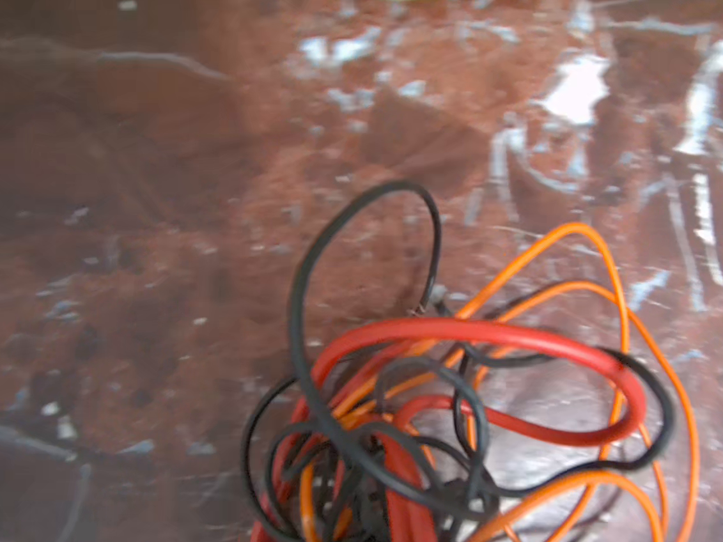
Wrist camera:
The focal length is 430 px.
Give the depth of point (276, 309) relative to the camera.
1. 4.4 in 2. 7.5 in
1

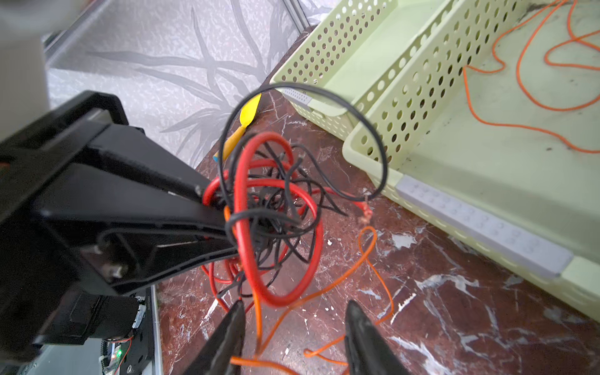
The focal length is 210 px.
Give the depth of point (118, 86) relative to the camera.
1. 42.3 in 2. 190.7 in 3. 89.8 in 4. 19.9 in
4

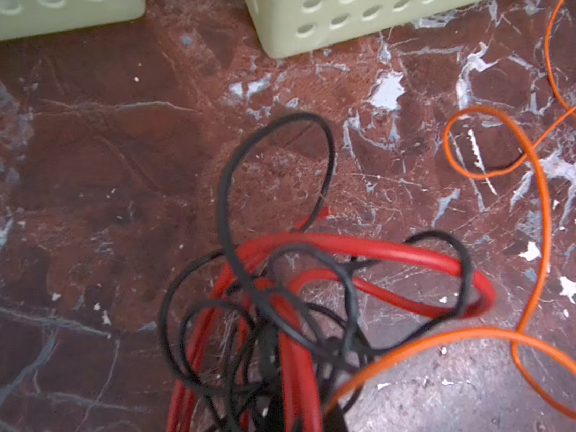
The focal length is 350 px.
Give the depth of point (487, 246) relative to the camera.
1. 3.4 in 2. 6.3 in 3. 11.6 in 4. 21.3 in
2

